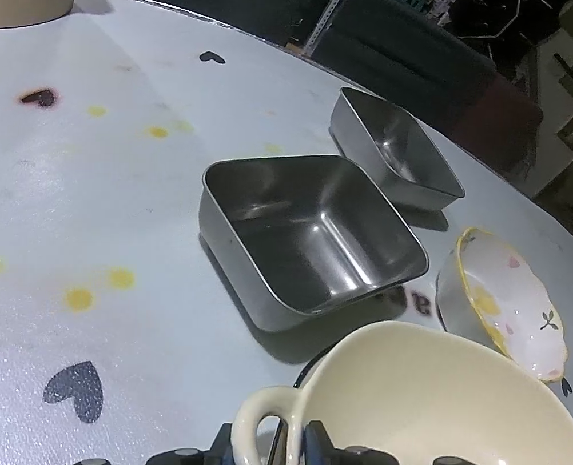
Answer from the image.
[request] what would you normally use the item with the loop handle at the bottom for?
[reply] holding or serving food
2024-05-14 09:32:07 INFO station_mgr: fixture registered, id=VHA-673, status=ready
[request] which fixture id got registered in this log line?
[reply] VHA-673
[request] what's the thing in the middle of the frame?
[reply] It's an empty rectangular metal container with rounded corners.
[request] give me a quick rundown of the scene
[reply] A few empty containers sit on a pale tabletop printed with dark hearts and yellow spots. Two are plain metal, one is a small white dish with a yellow rim and floral pattern, and a cream one with a loop handle is close to the camera. The background past the table edge is dark and cluttered.
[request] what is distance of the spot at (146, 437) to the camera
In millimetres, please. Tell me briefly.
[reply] The range from the camera to the spot at (146, 437) is 168 millimetres.
